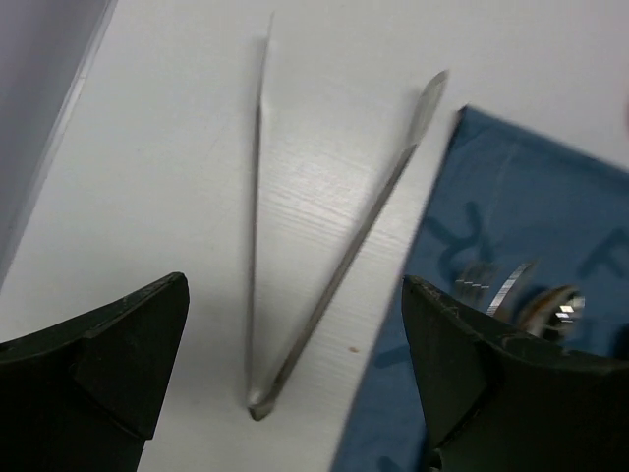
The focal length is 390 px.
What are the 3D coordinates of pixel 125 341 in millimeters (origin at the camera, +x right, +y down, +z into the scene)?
(-48, 27, 100)

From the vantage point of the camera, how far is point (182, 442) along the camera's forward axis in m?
0.28

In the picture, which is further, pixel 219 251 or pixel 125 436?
pixel 219 251

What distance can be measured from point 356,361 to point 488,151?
0.616 feet

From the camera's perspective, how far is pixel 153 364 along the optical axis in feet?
0.39

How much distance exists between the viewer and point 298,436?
11.09 inches

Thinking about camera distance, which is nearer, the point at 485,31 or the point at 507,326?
the point at 507,326

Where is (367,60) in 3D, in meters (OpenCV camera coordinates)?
(0.045, -0.135, 0.289)

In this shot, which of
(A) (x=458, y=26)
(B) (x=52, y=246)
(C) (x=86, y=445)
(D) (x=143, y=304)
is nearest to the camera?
(C) (x=86, y=445)

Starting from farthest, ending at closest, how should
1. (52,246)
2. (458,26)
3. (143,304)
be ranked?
(458,26) → (52,246) → (143,304)

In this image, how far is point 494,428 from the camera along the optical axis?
7.6 centimetres

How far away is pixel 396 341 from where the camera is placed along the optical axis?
0.29m

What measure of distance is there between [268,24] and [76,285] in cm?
23.5

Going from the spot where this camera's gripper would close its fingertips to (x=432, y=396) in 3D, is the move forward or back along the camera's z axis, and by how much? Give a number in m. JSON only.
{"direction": "back", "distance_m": 0.037}

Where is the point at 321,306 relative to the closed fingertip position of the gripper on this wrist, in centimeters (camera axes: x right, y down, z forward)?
(1.6, 3.2, 13.5)

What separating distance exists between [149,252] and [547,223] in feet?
0.99

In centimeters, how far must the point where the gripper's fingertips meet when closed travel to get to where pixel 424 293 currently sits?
5.1

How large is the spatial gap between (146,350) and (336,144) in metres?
0.21

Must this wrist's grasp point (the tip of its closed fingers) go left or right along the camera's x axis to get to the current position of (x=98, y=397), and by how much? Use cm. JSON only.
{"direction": "left", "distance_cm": 4.2}

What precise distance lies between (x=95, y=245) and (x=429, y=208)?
245 mm

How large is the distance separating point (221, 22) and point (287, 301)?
0.21 m

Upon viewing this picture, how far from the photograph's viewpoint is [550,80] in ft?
0.99

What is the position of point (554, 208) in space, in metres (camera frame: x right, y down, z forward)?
(0.193, -0.024, 0.298)

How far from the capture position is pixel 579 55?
30.3cm

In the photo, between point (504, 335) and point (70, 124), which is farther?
point (70, 124)

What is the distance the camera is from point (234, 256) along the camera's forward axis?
0.28 m

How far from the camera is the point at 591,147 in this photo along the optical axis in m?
0.30
